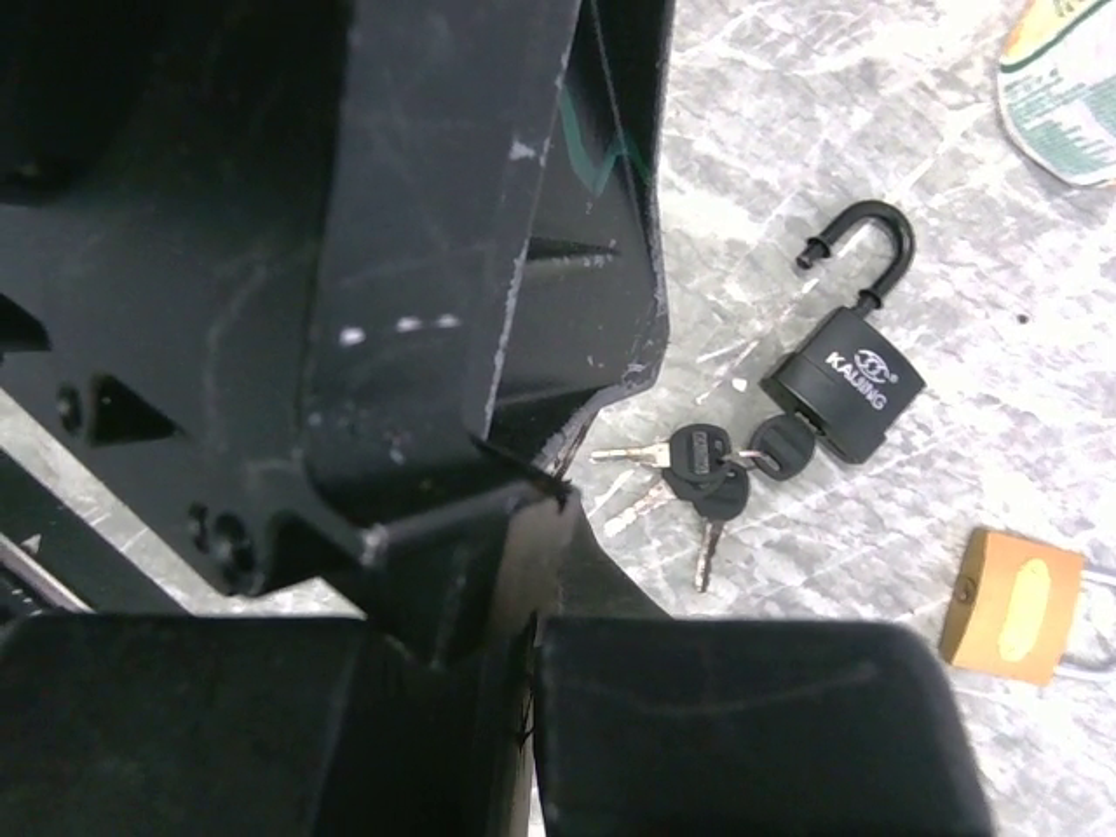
Q1. Suppose the arm on whichever side of the frame is closer handles the black padlock. Is that the right-side arm?
A1. Yes.

Q2. If I push the key seen at 785,436 from its right side, will it move toward the centre or away from the centre of the photo?
A2. Toward the centre.

